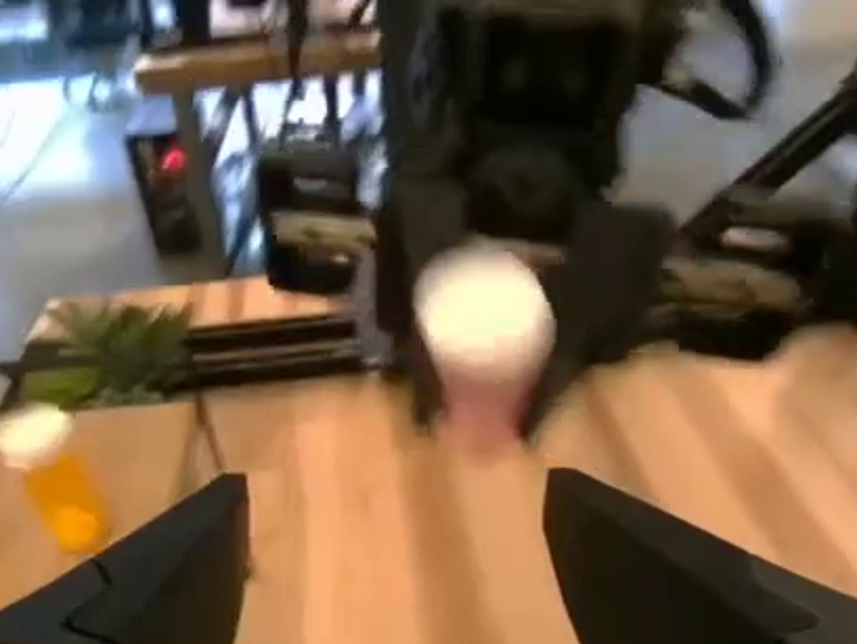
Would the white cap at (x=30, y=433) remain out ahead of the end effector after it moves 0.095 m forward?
yes
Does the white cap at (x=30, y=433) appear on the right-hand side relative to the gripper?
no
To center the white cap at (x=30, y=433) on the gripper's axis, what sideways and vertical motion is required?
0.122 m left; 0.046 m down
